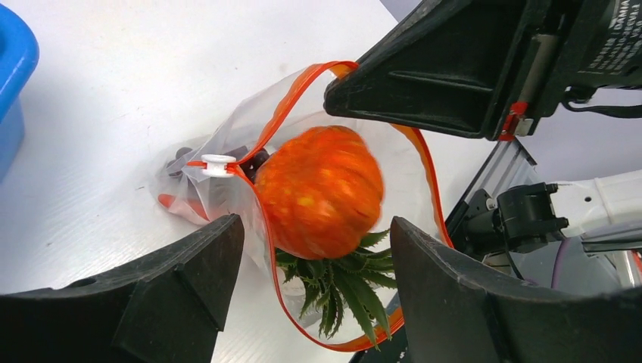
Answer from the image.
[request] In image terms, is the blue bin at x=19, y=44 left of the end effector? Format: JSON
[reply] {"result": true}
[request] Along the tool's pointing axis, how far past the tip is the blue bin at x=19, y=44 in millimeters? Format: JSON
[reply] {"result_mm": 136}
